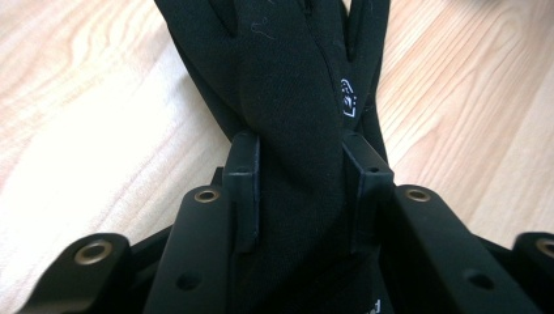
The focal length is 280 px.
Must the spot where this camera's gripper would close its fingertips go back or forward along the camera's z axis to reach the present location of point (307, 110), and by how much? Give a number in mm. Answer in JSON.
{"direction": "back", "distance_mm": 19}

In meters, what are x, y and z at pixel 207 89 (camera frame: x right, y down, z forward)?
(-0.028, -0.027, 0.114)

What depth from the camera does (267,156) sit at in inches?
3.86

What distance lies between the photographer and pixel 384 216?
7.8 cm

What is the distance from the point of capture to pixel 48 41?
12.8cm

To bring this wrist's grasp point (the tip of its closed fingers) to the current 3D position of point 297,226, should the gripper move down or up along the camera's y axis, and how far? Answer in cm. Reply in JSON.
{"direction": "down", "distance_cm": 2.0}

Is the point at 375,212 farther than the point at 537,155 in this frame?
No

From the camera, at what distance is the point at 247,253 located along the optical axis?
3.48 inches

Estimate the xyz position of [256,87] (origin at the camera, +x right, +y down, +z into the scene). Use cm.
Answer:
(-0.7, -2.3, 9.5)

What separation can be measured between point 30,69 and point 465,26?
0.237 m

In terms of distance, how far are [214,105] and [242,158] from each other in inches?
1.61

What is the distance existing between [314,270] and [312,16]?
3.48 inches

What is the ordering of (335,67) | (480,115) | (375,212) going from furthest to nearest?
(480,115) → (335,67) → (375,212)

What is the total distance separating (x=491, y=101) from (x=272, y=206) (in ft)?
0.502

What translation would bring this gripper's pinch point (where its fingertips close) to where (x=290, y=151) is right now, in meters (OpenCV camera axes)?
(-0.006, -0.004, -0.021)

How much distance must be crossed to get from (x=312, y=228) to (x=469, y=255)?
0.042m

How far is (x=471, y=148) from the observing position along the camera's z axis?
0.152m

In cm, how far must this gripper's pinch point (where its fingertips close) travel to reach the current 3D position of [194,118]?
5.5

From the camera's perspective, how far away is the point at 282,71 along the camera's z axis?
9.4 cm

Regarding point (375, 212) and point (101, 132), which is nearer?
point (375, 212)

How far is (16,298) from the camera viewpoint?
0.102m

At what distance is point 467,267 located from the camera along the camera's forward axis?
53 mm

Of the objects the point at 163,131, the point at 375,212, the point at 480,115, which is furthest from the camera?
the point at 480,115

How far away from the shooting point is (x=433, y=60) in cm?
16.4

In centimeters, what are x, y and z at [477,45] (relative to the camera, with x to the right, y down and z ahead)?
(12.4, -6.9, 17.4)

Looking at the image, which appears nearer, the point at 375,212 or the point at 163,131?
the point at 375,212

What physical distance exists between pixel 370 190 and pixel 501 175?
0.116m
